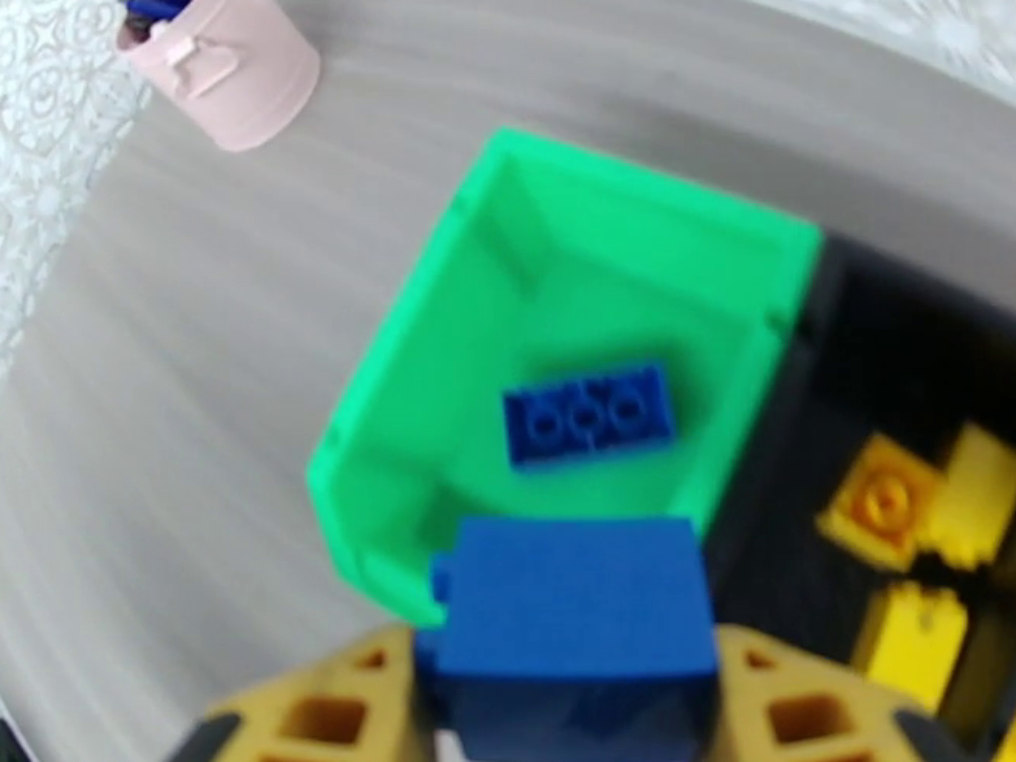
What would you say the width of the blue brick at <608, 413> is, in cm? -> I'd put it at 3.0 centimeters.
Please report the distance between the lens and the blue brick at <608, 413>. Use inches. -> 9.8 inches or so.
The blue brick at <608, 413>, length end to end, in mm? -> Maybe 63 millimeters.
